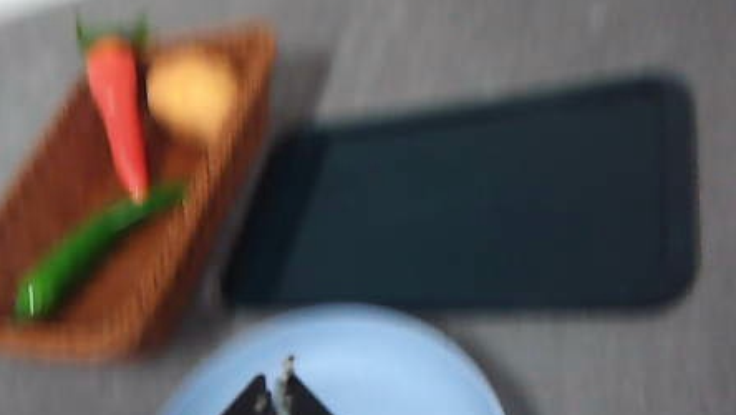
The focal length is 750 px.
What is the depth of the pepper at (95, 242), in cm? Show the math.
True span ~ 13.8 cm
Edge pixels: (15, 313), (162, 184)
Apparent span = sqrt((162 - 15)**2 + (313 - 184)**2) = 196 px
Depth = focal length * true span / apparent span = 750 * 13.8 / 196 = 52.8 cm
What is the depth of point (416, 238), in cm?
43.3
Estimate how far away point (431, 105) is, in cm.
49.6
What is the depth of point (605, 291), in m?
0.360
